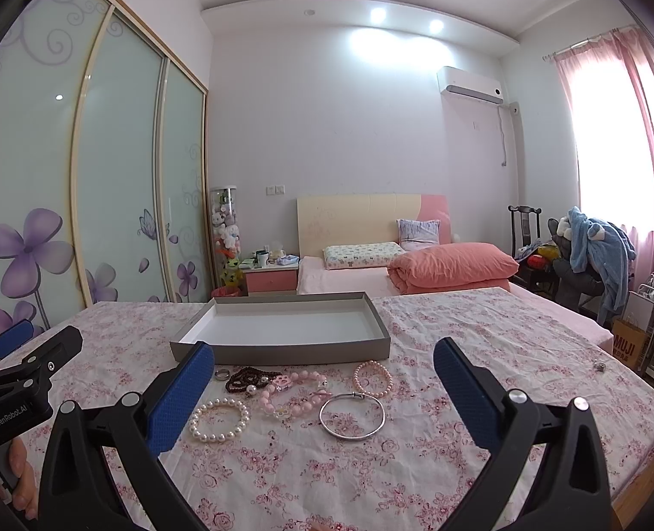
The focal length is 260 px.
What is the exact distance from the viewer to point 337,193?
2.40m

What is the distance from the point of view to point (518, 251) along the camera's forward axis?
2020 mm

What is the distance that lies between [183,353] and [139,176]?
4.849 ft

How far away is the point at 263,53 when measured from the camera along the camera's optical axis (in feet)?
6.65

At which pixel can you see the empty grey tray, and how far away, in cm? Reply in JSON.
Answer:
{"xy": [282, 352], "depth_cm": 33.7}

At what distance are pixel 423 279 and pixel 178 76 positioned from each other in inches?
91.13

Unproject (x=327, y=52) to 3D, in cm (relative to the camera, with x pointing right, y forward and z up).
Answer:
(0.8, 206.6, 218.9)

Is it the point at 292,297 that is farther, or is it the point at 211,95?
the point at 211,95

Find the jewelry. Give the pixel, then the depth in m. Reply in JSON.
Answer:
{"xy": [282, 390], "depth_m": 0.293}

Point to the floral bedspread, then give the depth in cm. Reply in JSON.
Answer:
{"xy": [482, 330], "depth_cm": 39.2}

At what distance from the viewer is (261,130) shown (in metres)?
2.23

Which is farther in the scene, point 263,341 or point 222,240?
point 222,240

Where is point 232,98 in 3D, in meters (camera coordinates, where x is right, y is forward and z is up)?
(-0.931, 2.123, 1.649)

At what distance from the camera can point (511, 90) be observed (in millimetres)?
2115

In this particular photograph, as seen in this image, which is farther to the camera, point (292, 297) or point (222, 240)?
point (222, 240)

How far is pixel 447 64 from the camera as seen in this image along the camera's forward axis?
2129 mm

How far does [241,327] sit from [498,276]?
135.1 cm

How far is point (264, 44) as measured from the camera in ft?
6.56

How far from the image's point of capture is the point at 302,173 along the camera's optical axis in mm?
2340

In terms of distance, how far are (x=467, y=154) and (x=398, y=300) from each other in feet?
8.47
